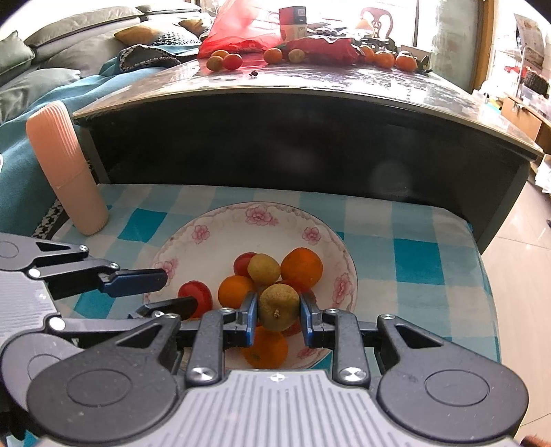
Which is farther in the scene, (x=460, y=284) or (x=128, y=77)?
(x=128, y=77)

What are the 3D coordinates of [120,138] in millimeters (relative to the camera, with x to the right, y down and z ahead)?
(-219, -143, 293)

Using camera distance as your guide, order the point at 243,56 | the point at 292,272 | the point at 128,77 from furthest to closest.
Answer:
the point at 243,56 > the point at 128,77 > the point at 292,272

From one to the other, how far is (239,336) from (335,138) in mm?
221

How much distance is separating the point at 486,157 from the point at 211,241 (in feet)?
1.060

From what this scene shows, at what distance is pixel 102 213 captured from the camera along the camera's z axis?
0.295 m

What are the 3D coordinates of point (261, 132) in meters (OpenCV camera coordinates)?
(-0.016, -0.114, 0.258)

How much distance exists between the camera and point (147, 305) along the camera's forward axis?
0.132 meters

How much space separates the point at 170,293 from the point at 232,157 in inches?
6.78

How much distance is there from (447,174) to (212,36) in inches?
26.20

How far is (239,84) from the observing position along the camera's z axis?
222 mm

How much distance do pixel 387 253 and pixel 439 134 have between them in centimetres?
13.8

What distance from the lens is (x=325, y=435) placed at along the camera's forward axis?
0.038 metres

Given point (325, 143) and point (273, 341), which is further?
point (325, 143)

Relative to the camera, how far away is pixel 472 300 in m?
0.200

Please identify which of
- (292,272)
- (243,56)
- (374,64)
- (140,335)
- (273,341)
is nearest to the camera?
(140,335)

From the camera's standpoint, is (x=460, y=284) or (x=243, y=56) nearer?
(x=460, y=284)

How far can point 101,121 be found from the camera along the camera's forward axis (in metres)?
0.270

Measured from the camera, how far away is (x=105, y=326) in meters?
0.095

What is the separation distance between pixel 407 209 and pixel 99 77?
0.873 meters

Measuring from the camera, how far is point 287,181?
306 millimetres

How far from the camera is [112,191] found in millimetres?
361

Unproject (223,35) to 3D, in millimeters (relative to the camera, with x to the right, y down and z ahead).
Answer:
(-140, -540, 509)
